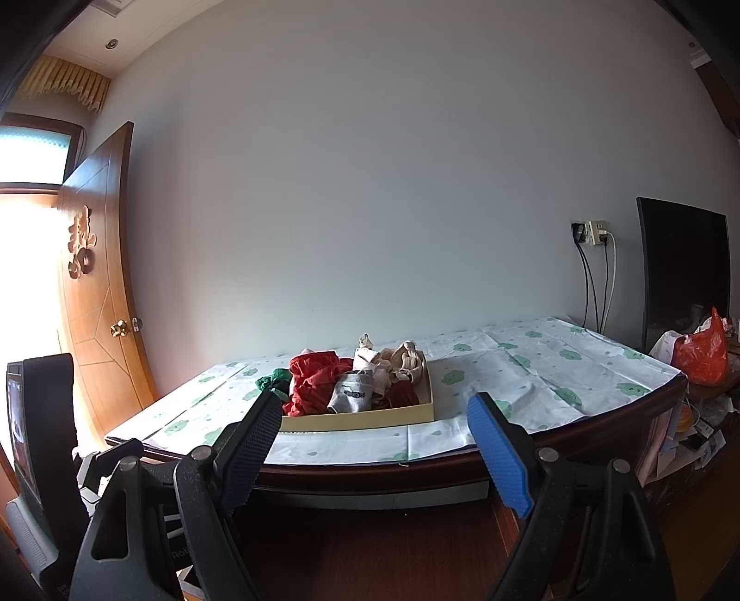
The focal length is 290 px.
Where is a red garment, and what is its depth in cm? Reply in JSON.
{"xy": [317, 372], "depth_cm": 45.0}
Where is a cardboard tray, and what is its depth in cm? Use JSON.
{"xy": [417, 414], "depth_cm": 39.4}
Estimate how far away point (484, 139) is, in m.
0.74
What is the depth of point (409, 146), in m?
0.77
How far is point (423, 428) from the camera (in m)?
0.38
